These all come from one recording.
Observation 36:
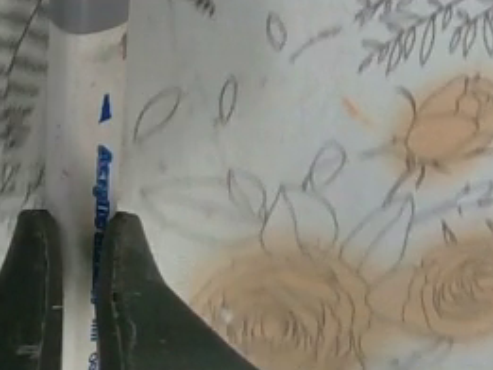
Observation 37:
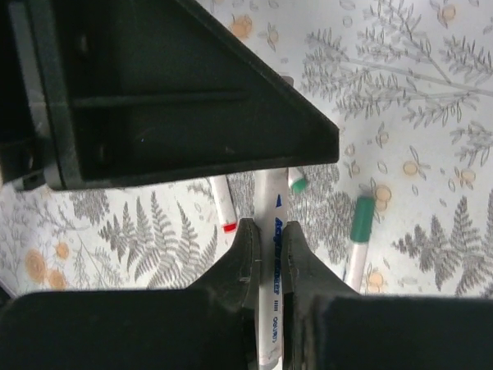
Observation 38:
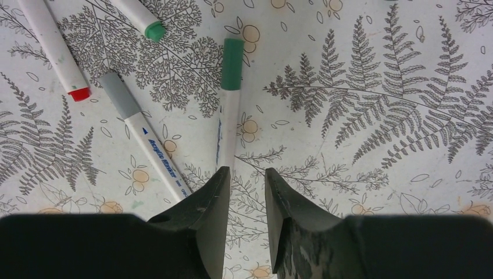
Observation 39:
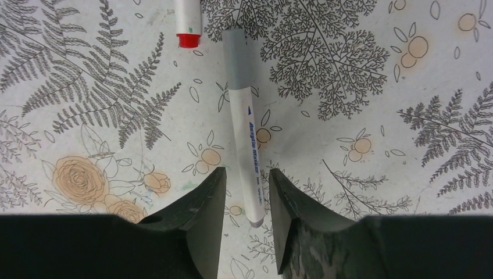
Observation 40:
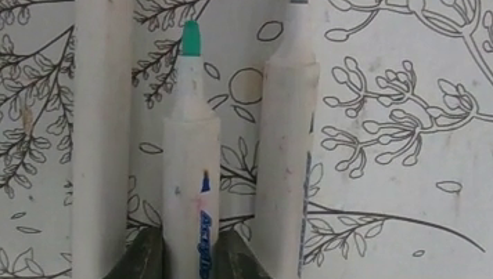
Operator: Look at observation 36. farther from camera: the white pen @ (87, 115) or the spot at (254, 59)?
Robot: The spot at (254, 59) is farther.
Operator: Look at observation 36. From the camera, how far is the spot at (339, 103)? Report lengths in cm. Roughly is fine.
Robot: The depth is 16 centimetres.
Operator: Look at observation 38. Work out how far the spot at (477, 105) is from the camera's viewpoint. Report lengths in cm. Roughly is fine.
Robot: Its depth is about 16 centimetres.
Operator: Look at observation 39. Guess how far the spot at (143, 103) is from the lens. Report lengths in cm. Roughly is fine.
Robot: Roughly 15 centimetres.
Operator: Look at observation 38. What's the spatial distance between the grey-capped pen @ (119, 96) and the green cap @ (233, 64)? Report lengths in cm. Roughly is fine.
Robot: My estimate is 8 centimetres.
